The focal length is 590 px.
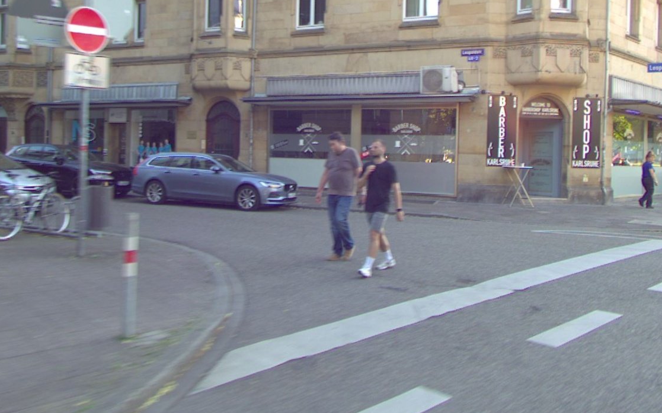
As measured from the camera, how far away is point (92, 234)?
963 cm

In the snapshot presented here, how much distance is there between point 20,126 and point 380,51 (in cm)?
1585

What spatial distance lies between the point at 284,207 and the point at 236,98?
226 inches

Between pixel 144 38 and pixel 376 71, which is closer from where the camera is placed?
pixel 376 71

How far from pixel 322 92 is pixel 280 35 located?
244cm

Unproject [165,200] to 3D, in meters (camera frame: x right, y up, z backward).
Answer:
(-4.85, 0.14, -16.81)

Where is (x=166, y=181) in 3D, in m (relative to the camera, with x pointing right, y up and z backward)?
(-4.53, 0.64, -15.84)

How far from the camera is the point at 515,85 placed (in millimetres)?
17774

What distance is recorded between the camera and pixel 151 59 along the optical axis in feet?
68.8

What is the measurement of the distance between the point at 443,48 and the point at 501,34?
162 centimetres

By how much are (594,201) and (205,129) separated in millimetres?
12617

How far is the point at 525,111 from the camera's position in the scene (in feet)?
58.0

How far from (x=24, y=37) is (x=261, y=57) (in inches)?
506

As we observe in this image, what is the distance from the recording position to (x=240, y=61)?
19326mm

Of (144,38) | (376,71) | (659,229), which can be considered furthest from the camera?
(144,38)

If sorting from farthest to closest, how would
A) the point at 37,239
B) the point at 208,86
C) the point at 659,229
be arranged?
the point at 208,86 > the point at 659,229 > the point at 37,239

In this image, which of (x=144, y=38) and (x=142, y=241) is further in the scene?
(x=144, y=38)

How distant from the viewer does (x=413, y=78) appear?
1775 cm

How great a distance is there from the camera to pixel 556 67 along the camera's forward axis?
16735 mm

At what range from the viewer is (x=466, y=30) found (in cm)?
1721

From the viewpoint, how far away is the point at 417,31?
17682 millimetres

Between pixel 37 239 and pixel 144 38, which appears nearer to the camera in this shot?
pixel 37 239

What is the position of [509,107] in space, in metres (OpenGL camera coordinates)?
(5.06, 2.75, -17.33)
